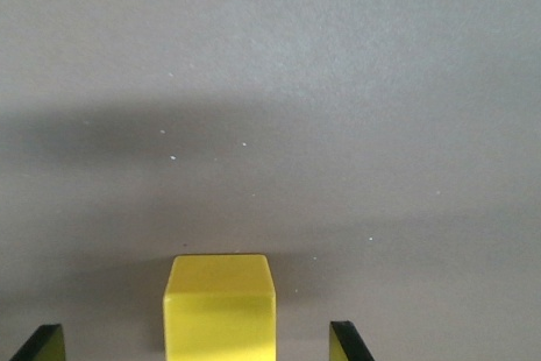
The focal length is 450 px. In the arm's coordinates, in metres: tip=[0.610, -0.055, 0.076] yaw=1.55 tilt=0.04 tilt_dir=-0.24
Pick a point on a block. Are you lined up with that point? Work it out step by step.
Block: pixel (220, 296)
Going straight down, the gripper lands at: (204, 282)
Offset right in the image ≈ 0.008 m
Offset up in the image ≈ -0.004 m
Image right, in the arm's axes = (cos(yaw), sin(yaw)) = (cos(1.55), sin(1.55)) = (0.021, 1.000)
Image up, in the arm's axes = (-sin(yaw), cos(yaw)) = (-1.000, 0.021)
Move = offset right × image right + offset up × image up = 0.008 × (0.021, 1.000) + (-0.004) × (-1.000, 0.021) = (0.004, 0.008) m
New position = tip + move = (0.610, -0.055) + (0.004, 0.008) = (0.614, -0.047) m
Distance to move = √(0.004² + 0.008²) = 0.009 m
Lined up (within 0.02 m)? 0.009 < 0.02, so yes
